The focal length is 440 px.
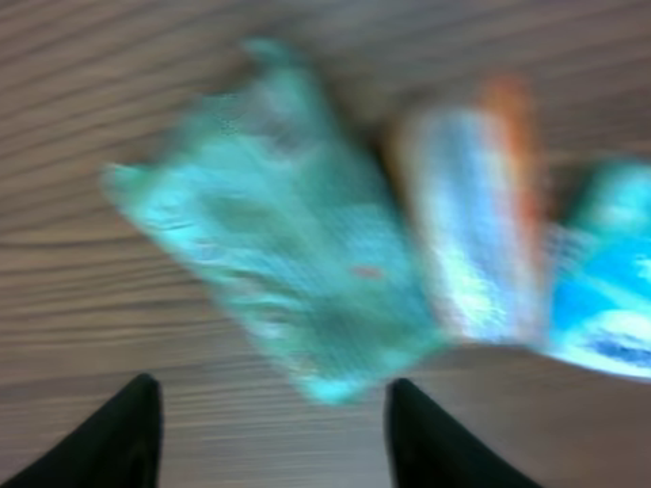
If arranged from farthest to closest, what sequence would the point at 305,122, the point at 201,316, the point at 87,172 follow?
1. the point at 201,316
2. the point at 87,172
3. the point at 305,122

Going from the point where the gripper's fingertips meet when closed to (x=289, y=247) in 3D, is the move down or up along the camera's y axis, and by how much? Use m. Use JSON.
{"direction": "up", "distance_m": 0.033}

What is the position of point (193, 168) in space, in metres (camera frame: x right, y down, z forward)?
(-0.044, -0.025, 0.142)

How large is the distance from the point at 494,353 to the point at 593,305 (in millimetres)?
50

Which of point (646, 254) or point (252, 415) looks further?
point (252, 415)

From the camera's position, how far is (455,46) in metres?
0.155

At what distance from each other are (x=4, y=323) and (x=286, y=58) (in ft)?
0.554

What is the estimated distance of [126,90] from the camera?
6.09 inches

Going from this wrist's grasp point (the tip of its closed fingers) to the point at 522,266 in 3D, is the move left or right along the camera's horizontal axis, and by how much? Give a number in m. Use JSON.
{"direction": "right", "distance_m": 0.073}

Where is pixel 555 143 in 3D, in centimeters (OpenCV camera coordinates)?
(8.3, -3.7, 16.8)

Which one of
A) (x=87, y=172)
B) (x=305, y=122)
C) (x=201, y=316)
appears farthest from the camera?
(x=201, y=316)

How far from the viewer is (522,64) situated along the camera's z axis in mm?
158

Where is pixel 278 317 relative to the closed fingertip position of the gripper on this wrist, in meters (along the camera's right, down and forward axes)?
(-0.008, -0.008, 0.064)

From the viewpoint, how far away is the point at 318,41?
0.152 meters

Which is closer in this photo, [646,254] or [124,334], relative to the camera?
[646,254]

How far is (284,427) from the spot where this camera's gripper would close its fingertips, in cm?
12.7

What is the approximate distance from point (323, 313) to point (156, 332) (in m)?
0.082

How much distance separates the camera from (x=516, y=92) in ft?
0.529

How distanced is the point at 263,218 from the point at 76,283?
0.096 meters

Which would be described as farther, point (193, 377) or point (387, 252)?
point (193, 377)

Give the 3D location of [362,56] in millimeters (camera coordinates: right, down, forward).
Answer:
(13, -66, 155)

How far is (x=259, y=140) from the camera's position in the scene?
13.9cm

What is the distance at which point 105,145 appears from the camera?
0.161 metres

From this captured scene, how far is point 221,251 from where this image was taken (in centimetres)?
15.0

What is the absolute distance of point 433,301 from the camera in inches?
6.18

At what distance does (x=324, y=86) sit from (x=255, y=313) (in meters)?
0.086

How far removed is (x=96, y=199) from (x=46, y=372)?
9.2cm
